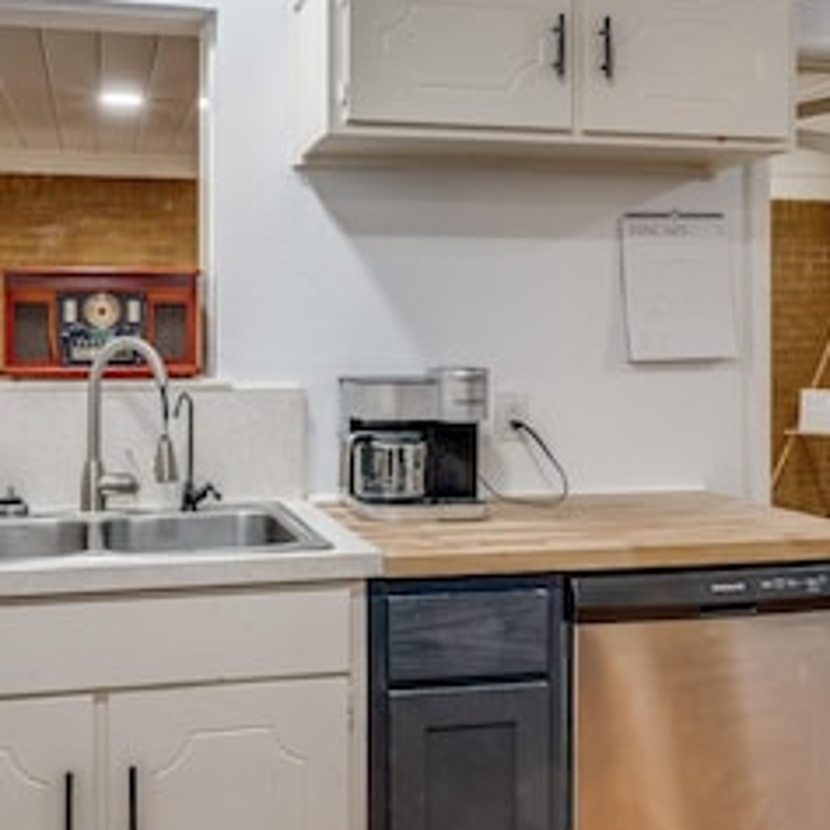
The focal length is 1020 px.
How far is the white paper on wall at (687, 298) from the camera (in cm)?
252.0
